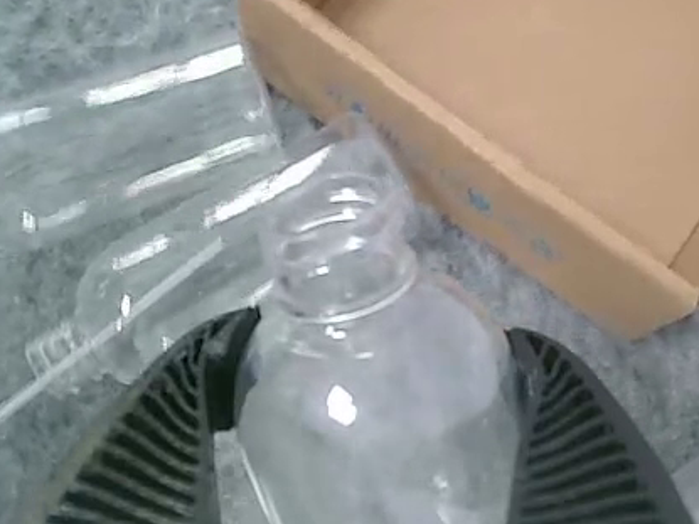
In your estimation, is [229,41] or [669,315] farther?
[229,41]

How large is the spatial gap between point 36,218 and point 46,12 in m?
0.081

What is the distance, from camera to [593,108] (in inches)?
10.37

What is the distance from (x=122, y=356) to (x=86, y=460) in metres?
0.138

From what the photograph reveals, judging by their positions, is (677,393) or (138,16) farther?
(138,16)

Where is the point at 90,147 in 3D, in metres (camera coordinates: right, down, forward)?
(-0.086, -0.038, 0.258)

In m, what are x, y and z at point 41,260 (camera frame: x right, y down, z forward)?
(-0.096, -0.001, 0.245)

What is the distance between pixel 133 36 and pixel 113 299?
100 millimetres

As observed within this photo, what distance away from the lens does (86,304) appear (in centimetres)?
23.3

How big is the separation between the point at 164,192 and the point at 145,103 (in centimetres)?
3.5

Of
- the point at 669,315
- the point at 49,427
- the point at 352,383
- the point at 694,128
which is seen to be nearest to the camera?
the point at 352,383

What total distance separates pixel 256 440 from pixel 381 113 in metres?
0.122

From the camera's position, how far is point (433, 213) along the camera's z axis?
0.821ft

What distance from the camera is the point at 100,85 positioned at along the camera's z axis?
26.6 centimetres

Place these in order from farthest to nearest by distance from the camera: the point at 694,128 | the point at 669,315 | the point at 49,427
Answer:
the point at 694,128
the point at 49,427
the point at 669,315

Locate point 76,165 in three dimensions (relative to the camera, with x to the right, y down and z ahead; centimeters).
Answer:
(-8.9, -3.2, 25.6)

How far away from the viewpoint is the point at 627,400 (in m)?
0.229

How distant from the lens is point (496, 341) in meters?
0.124

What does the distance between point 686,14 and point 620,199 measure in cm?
8.5

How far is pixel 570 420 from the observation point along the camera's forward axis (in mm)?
103

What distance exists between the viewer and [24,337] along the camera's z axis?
23.7cm

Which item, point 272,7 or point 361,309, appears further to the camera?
point 272,7

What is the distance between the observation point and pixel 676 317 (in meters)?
0.194
